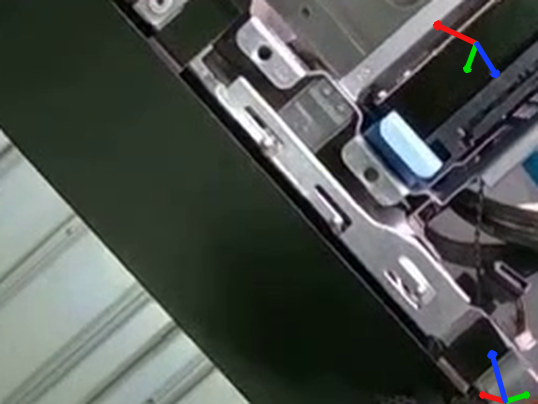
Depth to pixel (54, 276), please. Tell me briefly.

Roughly 370 mm from the viewpoint.

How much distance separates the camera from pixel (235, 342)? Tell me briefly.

Maybe 180 mm.

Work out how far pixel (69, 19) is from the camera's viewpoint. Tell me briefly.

Maybe 174 mm.

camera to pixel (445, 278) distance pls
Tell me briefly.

I'd estimate 178 mm.

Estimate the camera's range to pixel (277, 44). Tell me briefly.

About 185 mm.

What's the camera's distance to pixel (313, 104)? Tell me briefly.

About 192 mm.

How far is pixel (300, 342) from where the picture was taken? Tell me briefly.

It's about 179 mm away.

